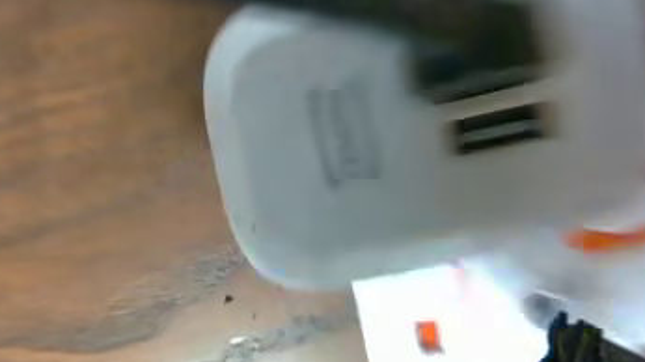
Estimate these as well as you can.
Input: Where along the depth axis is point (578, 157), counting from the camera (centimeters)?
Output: 9.0 centimeters
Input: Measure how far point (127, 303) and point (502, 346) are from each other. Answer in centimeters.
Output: 9.9 centimeters
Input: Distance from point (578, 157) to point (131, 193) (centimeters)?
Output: 11.5 centimeters
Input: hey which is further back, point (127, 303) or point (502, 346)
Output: Point (127, 303)
